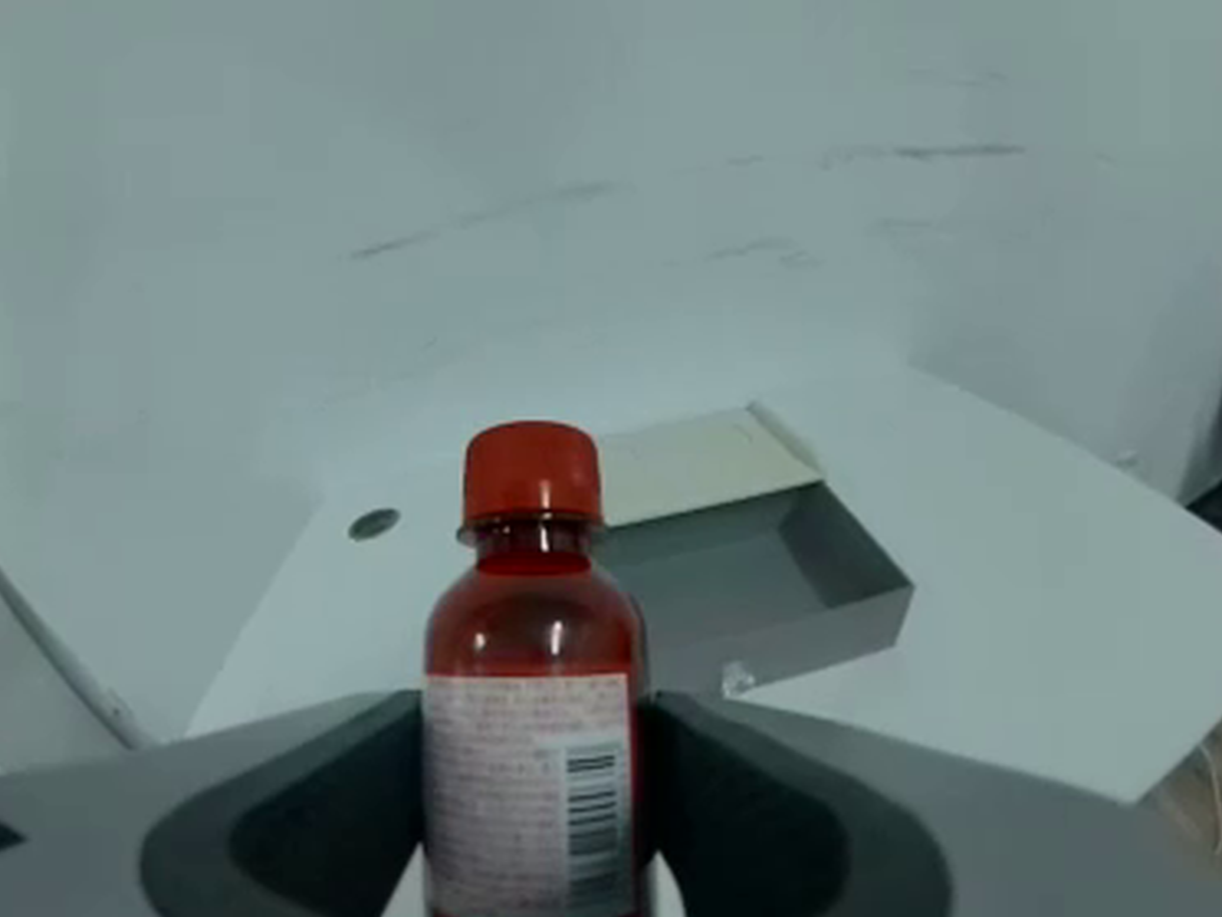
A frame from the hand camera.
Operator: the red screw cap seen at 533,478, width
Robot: 18 millimeters.
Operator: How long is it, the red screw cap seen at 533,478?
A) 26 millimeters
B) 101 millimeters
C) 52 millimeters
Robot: A
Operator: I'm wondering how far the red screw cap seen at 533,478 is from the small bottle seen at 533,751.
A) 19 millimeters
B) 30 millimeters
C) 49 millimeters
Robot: C
